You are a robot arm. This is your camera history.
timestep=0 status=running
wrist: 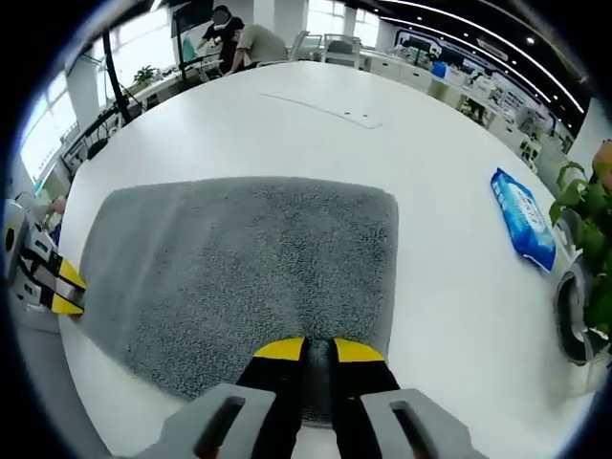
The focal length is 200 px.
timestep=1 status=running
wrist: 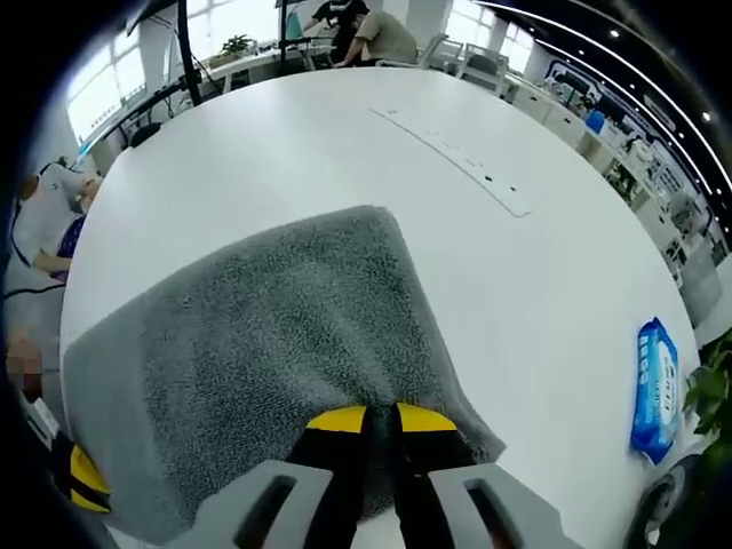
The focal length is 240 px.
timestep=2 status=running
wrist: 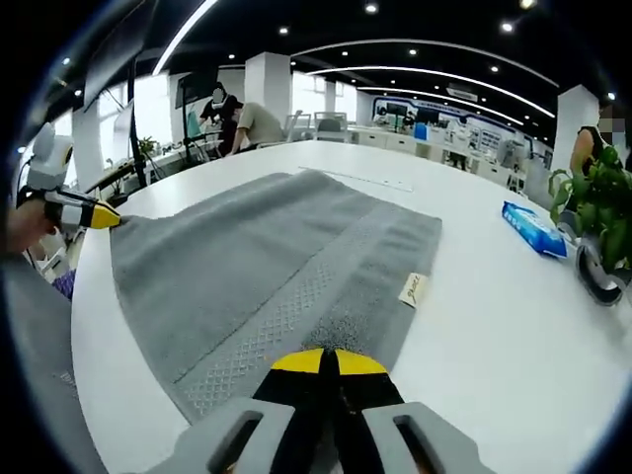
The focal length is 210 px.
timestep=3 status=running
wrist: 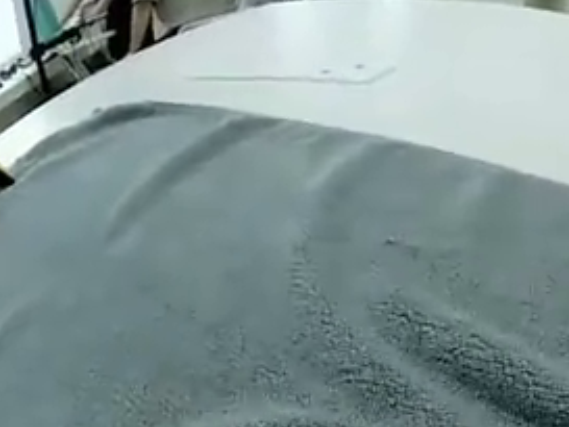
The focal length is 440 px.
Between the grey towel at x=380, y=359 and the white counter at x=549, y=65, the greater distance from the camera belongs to the white counter.
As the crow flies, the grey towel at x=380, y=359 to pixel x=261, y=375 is 45 mm.
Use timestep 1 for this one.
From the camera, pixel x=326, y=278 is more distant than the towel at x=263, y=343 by 22 mm.
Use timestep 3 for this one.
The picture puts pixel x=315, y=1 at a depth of 1033 mm.
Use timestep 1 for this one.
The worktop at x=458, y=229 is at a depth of 191 mm.
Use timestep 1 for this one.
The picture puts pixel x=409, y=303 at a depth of 133 mm.
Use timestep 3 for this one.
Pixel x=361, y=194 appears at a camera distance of 240 mm.
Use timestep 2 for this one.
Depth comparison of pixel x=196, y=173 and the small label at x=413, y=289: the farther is pixel x=196, y=173.
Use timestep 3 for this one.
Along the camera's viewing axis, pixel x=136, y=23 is 1787 mm out.
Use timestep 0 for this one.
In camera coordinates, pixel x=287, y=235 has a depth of 139 mm.
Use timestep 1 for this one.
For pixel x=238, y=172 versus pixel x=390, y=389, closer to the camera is pixel x=390, y=389.
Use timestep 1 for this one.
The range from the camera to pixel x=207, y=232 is 164 mm.
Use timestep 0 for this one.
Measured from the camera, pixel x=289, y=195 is 159 mm away.
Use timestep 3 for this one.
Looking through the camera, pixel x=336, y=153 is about 288 mm away.
